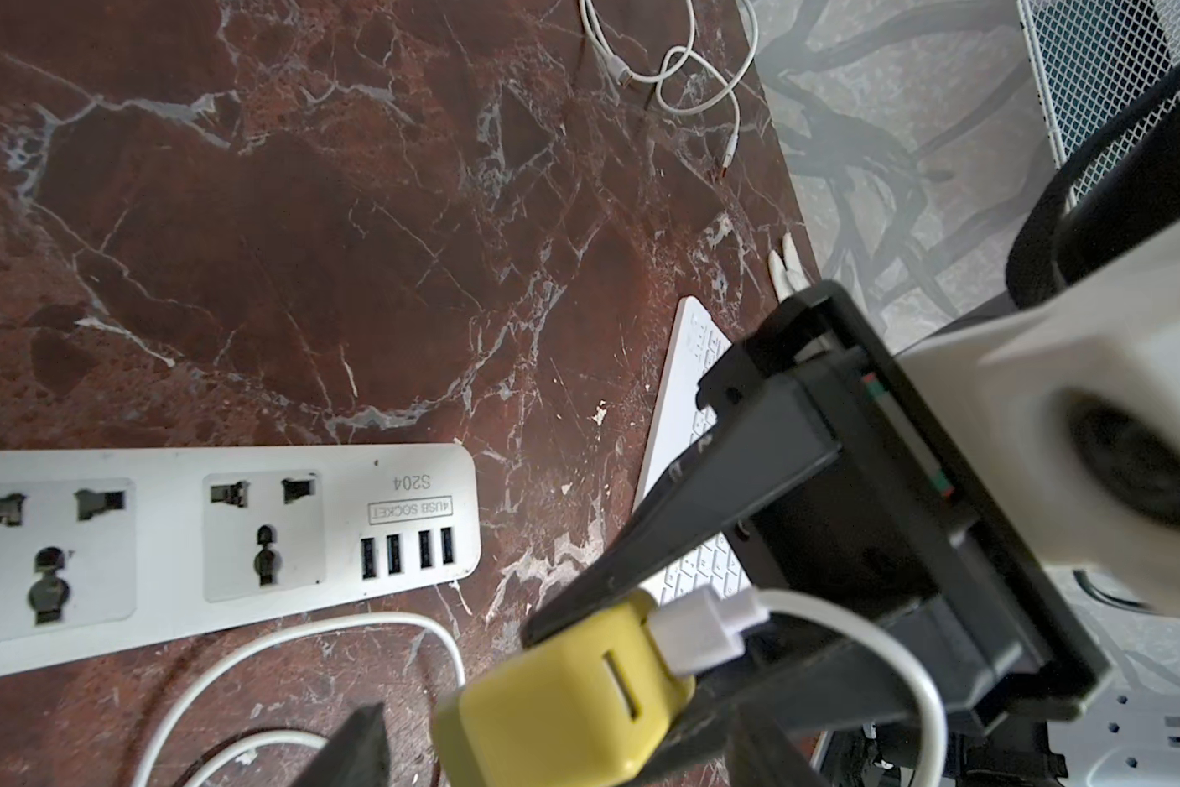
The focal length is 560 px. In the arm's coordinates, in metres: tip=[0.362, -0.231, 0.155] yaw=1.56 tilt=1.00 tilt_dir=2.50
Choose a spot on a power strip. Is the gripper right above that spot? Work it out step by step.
Power strip: at (148, 549)
Where the gripper would land: (482, 712)
Gap right in the picture: about -0.047 m
Gap up in the picture: about 0.030 m
Picture right, in the arm's axes = (cos(yaw), sin(yaw)) = (cos(1.56), sin(1.56)) = (0.011, 1.000)
Picture up, in the arm's axes = (-sin(yaw), cos(yaw)) = (-1.000, 0.011)
Move = gap right * picture right + gap up * picture up = -0.047 * (0.011, 1.000) + 0.030 * (-1.000, 0.011) = (-0.031, -0.047) m
Goal = tip + move = (0.362, -0.231) + (-0.031, -0.047) = (0.331, -0.278) m
Distance to move = sqrt((-0.031)^2 + (-0.047)^2) = 0.056 m
Lined up (within 0.02 m)? 0.056 >= 0.02, so no
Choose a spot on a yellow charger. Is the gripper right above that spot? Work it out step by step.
Yellow charger: at (562, 718)
Where the gripper would land: (482, 712)
Gap right in the picture: about 0.009 m
Gap up in the picture: about -0.001 m
Picture right, in the arm's axes = (cos(yaw), sin(yaw)) = (cos(1.56), sin(1.56)) = (0.011, 1.000)
Picture up, in the arm's axes = (-sin(yaw), cos(yaw)) = (-1.000, 0.011)
Move = gap right * picture right + gap up * picture up = 0.009 * (0.011, 1.000) + (-0.001) * (-1.000, 0.011) = (0.001, 0.009) m
Goal = tip + move = (0.362, -0.231) + (0.001, 0.009) = (0.363, -0.222) m
Distance to move = sqrt(0.001^2 + 0.009^2) = 0.009 m
Lined up (within 0.02 m)? 0.009 < 0.02, so yes
